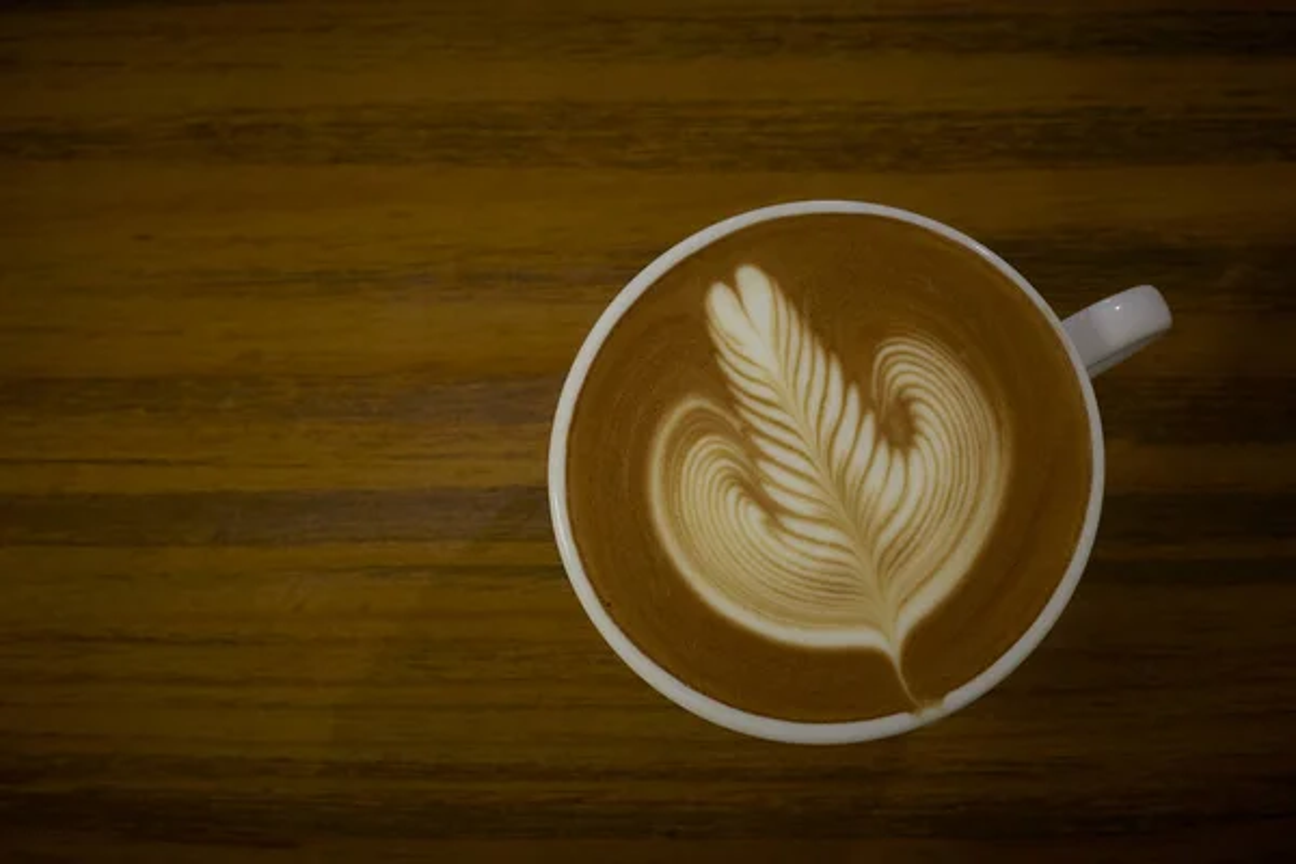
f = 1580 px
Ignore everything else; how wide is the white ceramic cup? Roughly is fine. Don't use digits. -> nine centimetres
